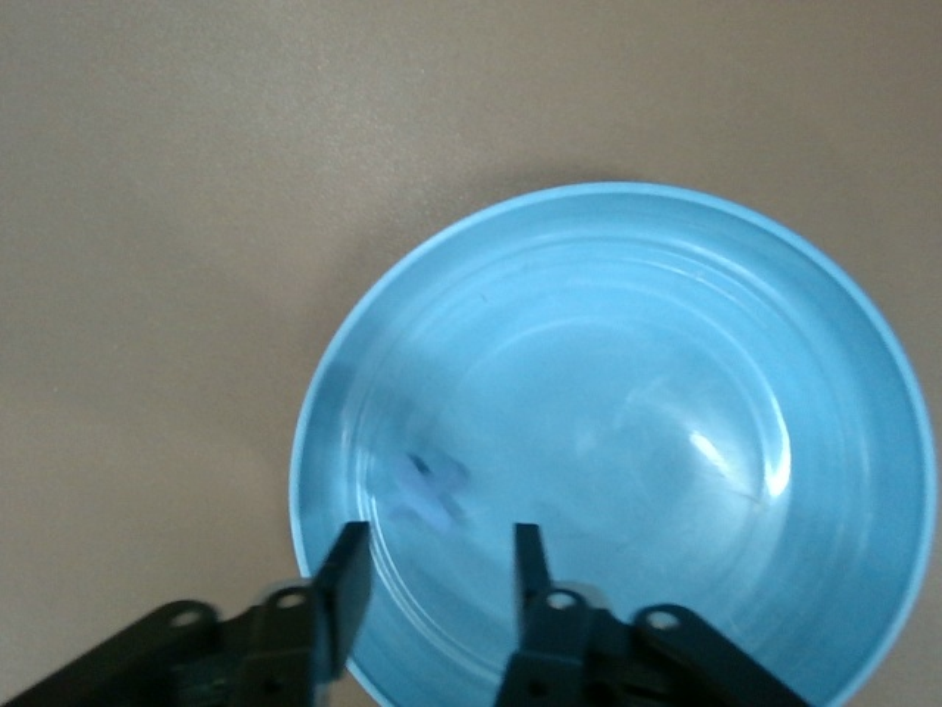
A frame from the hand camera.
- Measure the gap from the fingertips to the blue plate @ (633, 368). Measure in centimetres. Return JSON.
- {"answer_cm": 9.1}
